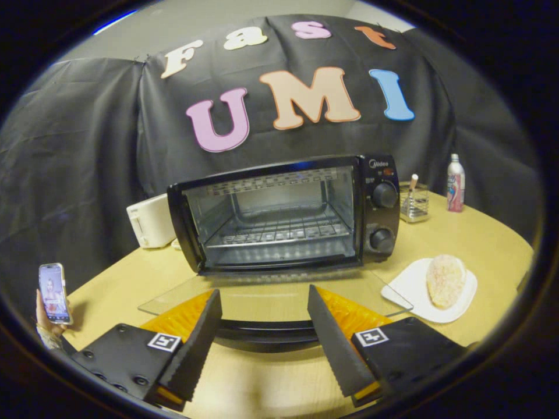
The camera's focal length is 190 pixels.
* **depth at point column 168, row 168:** 0.837 meters
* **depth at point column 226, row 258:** 0.329 meters
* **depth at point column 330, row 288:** 0.254 meters
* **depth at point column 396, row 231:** 0.265 meters
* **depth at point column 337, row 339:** 0.070 meters
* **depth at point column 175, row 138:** 0.784 meters
